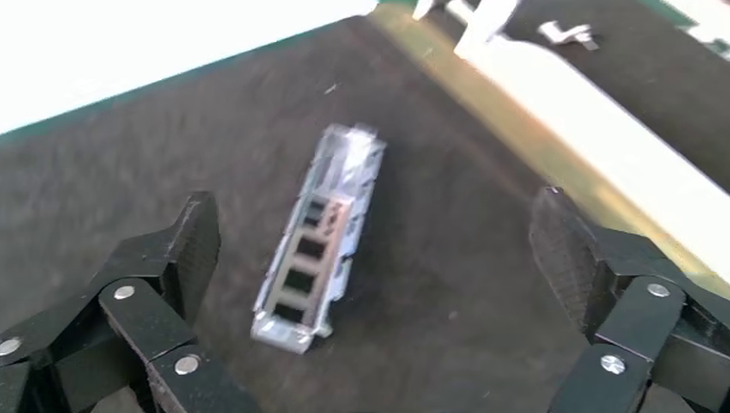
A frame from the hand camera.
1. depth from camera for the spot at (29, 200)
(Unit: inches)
Approximately 9.1 in
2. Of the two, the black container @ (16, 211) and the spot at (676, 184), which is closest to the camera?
The black container @ (16, 211)
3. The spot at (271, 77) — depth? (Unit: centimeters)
Approximately 31.6 cm
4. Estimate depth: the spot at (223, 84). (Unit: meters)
Approximately 0.301 m
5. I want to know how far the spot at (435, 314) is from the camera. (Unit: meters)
Approximately 0.266 m
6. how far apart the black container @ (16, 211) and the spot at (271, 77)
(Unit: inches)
Approximately 6.2 in
